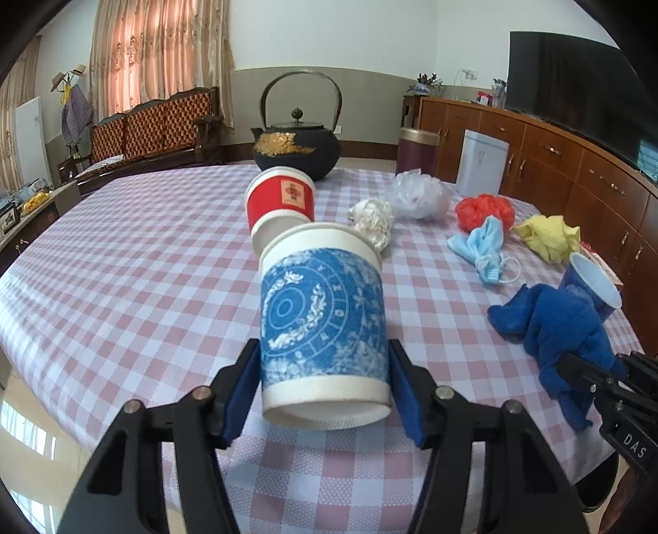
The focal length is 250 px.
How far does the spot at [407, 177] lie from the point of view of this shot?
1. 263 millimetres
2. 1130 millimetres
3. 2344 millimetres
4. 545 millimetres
1
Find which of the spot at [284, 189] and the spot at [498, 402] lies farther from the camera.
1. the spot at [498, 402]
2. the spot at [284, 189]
2
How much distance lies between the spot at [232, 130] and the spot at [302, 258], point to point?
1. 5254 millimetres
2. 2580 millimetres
2
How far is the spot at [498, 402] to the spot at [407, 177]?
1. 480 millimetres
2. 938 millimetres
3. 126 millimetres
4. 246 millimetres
4
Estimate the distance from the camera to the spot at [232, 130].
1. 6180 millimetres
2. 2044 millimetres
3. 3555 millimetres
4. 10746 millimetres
2
